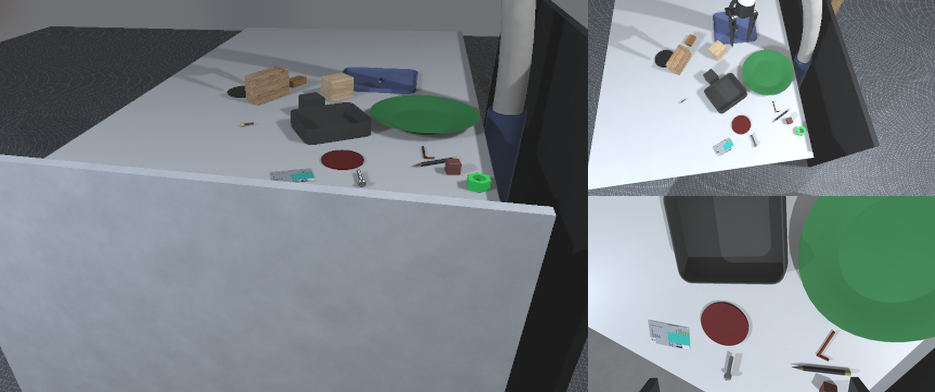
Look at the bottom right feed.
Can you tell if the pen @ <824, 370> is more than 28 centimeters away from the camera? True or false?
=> true
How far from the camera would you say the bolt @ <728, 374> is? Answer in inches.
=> Roughly 19.7 inches.
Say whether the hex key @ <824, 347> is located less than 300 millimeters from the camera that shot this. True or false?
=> false
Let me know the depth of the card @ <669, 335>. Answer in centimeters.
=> I'd estimate 50.2 centimeters.
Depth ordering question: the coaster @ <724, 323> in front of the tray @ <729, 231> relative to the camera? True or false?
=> false
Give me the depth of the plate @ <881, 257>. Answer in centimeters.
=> Maybe 35.6 centimeters.
